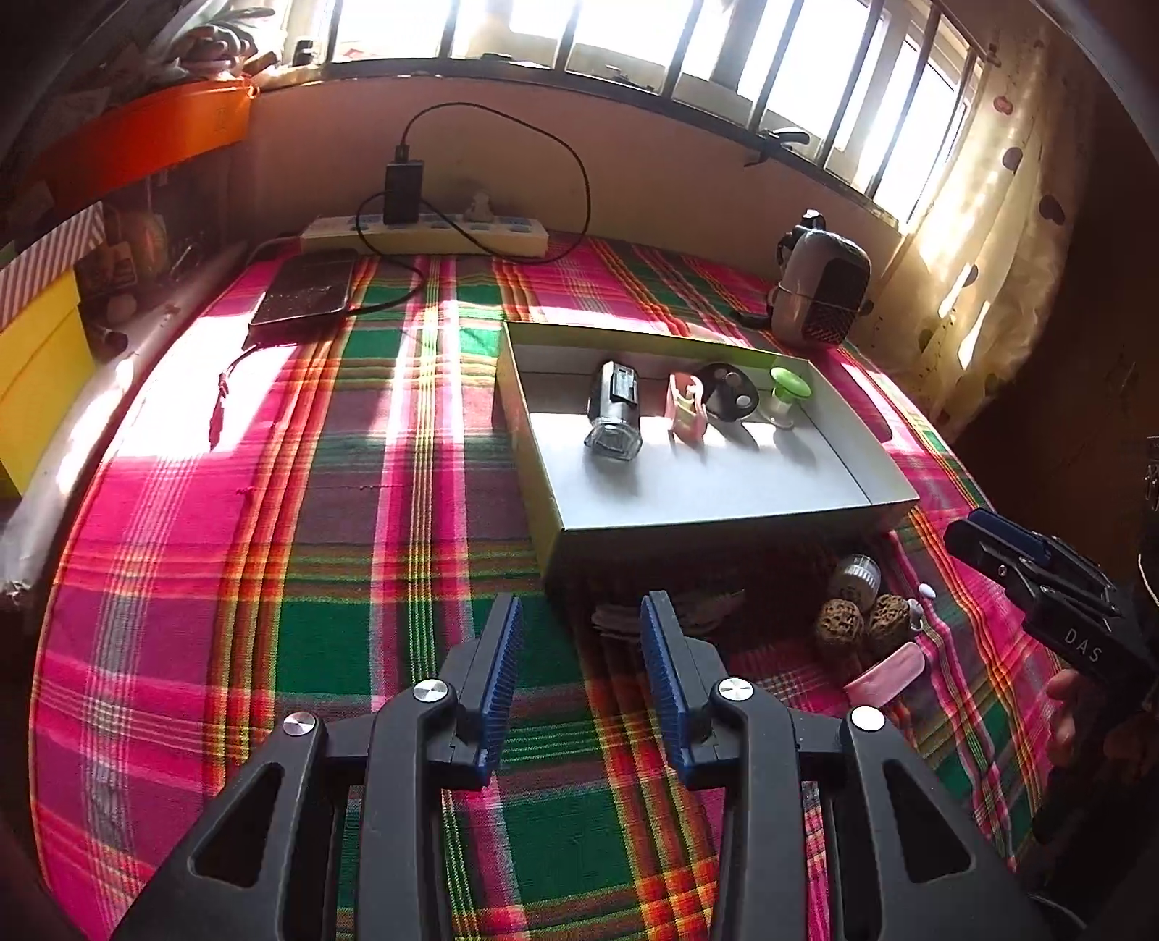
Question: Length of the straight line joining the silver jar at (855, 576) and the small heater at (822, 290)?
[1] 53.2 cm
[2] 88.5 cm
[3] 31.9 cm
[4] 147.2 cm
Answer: 3

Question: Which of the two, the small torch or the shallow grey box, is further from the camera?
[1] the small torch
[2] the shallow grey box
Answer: 1

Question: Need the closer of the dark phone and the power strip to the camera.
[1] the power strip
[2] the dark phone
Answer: 2

